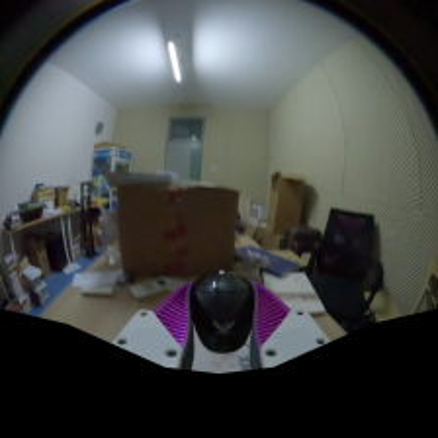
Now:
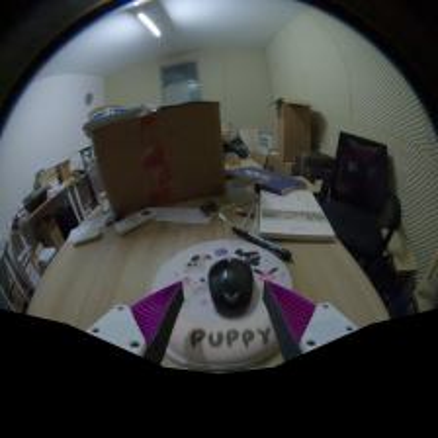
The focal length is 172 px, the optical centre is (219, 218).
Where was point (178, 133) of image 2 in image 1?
[201, 215]
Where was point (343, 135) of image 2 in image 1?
[333, 212]
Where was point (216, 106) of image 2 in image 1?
[236, 196]
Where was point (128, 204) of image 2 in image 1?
[140, 268]
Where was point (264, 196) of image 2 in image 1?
[267, 278]
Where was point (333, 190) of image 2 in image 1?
[319, 263]
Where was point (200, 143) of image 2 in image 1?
[218, 227]
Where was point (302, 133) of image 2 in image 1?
[293, 207]
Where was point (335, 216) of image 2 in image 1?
[320, 287]
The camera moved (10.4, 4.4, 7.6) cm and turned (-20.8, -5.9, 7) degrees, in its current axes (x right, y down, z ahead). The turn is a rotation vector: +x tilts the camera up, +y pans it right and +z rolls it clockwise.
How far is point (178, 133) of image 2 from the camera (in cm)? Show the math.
Same point in image 1: (201, 215)
Lens distortion: too large to triangulate
Depth by eye ≈ 45.1 cm
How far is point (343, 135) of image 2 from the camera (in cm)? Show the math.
Same point in image 1: (333, 212)
Lens distortion: too large to triangulate
Depth by eye ≈ 91.1 cm
